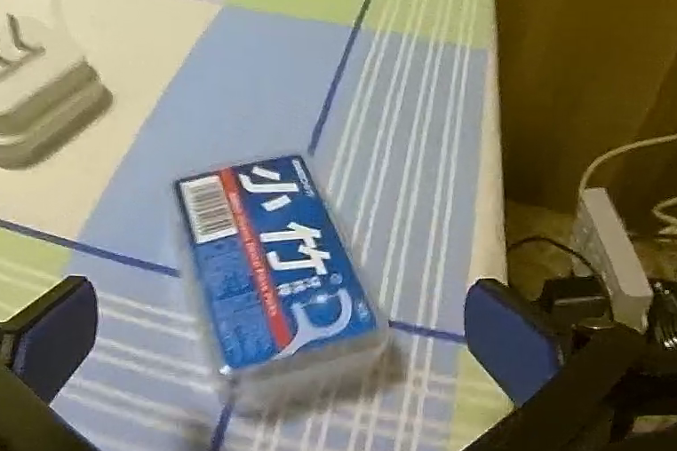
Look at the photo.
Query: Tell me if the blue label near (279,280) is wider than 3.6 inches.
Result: No
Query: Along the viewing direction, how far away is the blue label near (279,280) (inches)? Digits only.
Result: 8.1
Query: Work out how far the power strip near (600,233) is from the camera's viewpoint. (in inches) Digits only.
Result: 22.4
